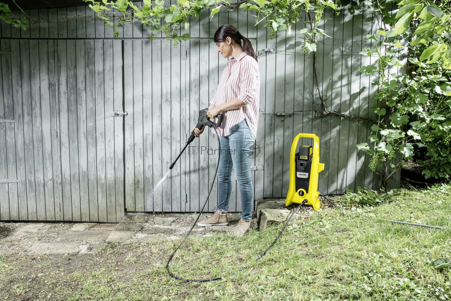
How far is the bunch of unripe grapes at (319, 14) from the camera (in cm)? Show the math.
Edge pixels: (323, 5), (317, 24)
True size ≈ 17.9 cm
Apparent size = √((323 − 317)² + (24 − 5)²) = 20 px
Focal length ≈ 300 px
Distance from the camera = focal length × true size / apparent size = 300 × 17.9 / 20 = 268.5 cm
